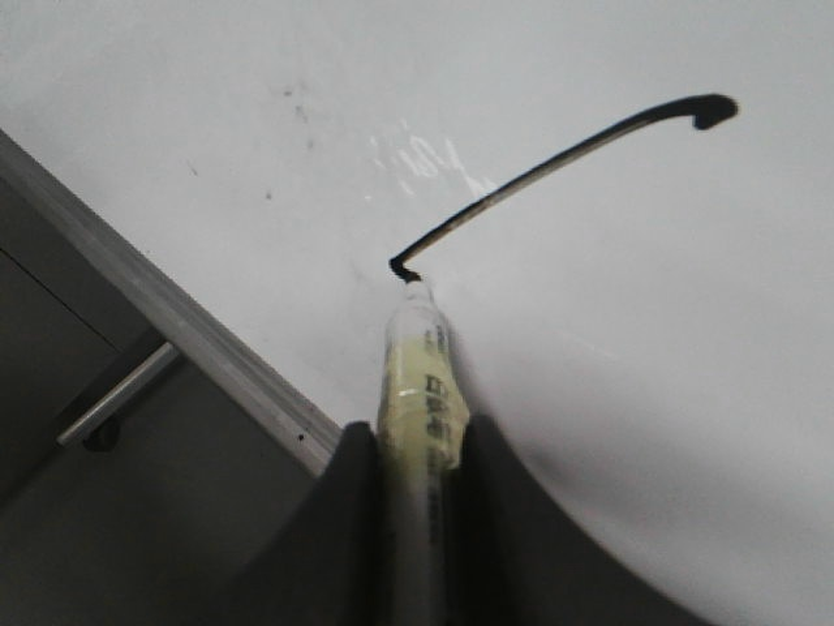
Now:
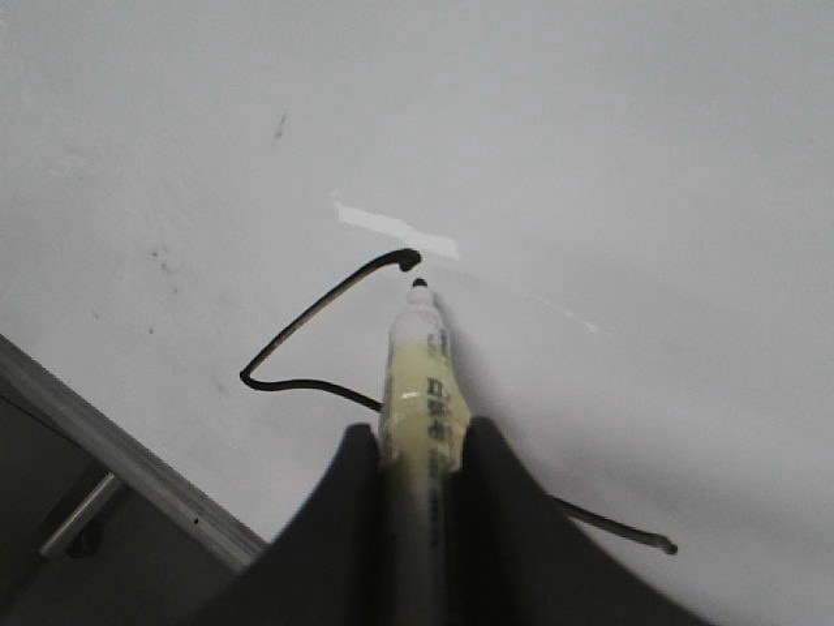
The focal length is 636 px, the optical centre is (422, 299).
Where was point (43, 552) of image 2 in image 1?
[60, 441]
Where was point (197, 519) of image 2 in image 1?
[302, 435]
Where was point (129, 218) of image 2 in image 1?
[255, 44]
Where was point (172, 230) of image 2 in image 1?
[316, 61]
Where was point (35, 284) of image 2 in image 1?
[117, 127]
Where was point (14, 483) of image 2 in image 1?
[38, 369]
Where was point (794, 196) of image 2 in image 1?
out of view
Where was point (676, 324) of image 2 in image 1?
out of view
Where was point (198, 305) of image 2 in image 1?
[341, 165]
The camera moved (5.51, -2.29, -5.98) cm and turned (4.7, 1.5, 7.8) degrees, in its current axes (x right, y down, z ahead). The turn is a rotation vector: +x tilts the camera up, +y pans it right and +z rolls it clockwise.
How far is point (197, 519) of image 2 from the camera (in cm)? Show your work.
Match in image 1: (302, 435)
Lens distortion: small
With the camera's turn undone = (302, 435) rotated by (-4.7, -1.5, -7.8) degrees = (306, 508)
Disparity in x = 306 - 197 = 109 px
Pixels from centre = 306 - 422 = -116 px
Depth = (focal length * move right - pixels from centre * move ahead) / disparity = (636 * 5.51 - (-116) * (-5.98)) / 109 = (3504.36 - 693.68) / 109 = 2810.68 / 109 = 25.8 cm
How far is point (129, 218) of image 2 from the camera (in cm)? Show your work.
Match in image 1: (255, 44)
Lens distortion: small
With the camera's turn undone = (255, 44) rotated by (-4.7, -1.5, -7.8) degrees = (213, 126)
Disparity in y = 126 - 218 = -92 px
Pixels from centre = 126 - 299 = -173 px
Depth = (focal length * move down - pixels from centre * move ahead) / disparity = (636 * (-2.29) - (-173) * (-5.98)) / (-92) = (-1456.44 - 1034.54) / (-92) = -2490.98 / (-92) = 27.1 cm
